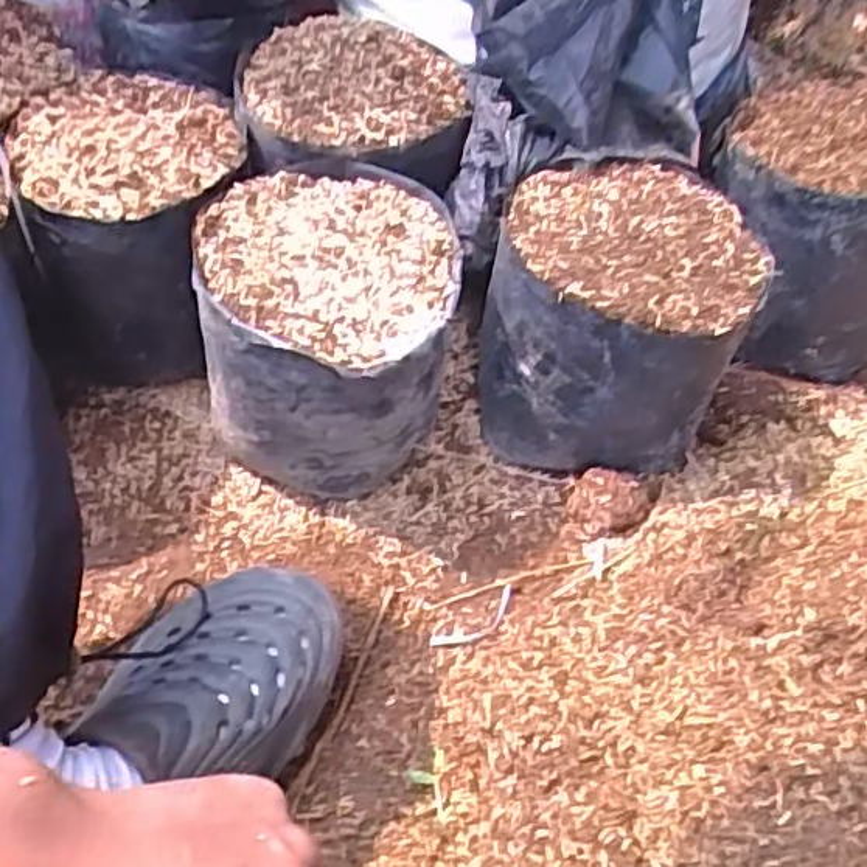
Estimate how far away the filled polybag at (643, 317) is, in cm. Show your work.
Opposite edges: (633, 159), (633, 472)
Real size ≈ 21.5 cm
Apparent size = 472 - 159 = 313 px
Focal length ≈ 890 px
Depth = focal length · real size / apparent size = 890 · 21.5 / 313 = 61.1 cm
